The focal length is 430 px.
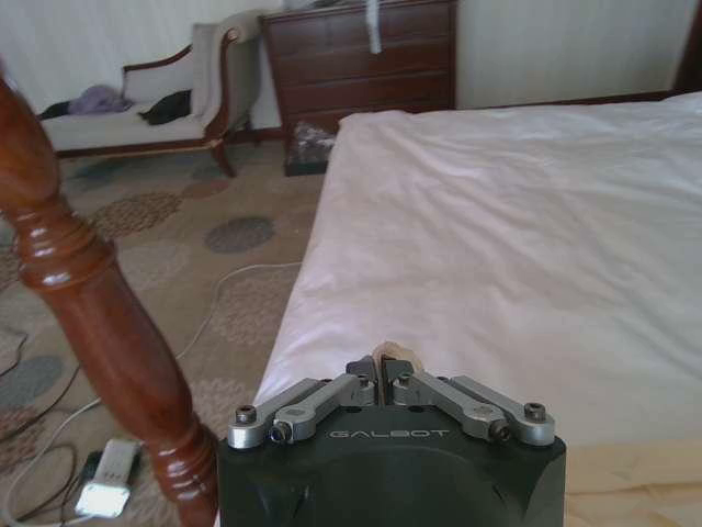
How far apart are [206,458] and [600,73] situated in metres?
3.55

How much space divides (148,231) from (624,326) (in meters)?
2.35

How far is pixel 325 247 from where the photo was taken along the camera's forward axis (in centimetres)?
78.9

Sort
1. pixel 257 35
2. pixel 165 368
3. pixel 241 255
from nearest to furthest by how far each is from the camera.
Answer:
pixel 165 368
pixel 241 255
pixel 257 35

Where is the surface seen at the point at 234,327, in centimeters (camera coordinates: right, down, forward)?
(-44.1, 21.7, 159.9)

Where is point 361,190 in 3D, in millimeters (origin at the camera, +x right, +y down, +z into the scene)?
(18, -177, 976)

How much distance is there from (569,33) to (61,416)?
3542 mm

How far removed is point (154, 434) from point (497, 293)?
50.3 cm

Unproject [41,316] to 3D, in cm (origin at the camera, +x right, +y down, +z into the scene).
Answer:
(-130.7, 19.9, 179.0)

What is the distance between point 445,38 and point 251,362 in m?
2.21

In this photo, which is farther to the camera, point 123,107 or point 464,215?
point 123,107

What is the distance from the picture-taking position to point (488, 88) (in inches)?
124.50

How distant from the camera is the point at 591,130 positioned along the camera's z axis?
1.17 m

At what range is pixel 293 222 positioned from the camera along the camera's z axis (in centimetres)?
224.1

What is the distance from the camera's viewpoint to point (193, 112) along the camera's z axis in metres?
2.68

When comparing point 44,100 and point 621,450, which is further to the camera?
point 44,100

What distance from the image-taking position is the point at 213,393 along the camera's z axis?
4.430ft

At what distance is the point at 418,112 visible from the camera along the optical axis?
2812 millimetres

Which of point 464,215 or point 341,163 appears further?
point 341,163

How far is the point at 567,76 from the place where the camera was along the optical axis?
307.7cm

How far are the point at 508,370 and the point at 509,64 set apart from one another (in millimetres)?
3139

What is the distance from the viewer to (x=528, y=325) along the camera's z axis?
0.56 metres

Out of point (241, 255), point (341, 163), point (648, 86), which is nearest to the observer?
point (341, 163)
